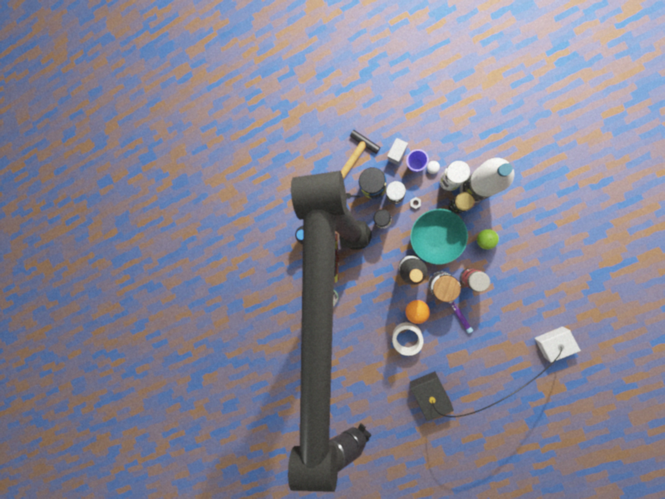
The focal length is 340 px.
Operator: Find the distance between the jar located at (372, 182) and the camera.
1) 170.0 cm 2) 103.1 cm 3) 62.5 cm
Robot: 2
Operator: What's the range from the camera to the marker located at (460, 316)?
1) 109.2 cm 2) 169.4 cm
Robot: 1
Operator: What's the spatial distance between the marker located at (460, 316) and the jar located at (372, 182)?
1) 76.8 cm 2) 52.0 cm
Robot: 2
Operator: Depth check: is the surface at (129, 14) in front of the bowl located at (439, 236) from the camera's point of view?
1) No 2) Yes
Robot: 1
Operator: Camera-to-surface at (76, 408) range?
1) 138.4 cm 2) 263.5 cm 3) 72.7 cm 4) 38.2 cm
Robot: 1
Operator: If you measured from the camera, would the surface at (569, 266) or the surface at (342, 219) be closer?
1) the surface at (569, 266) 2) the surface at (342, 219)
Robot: 2
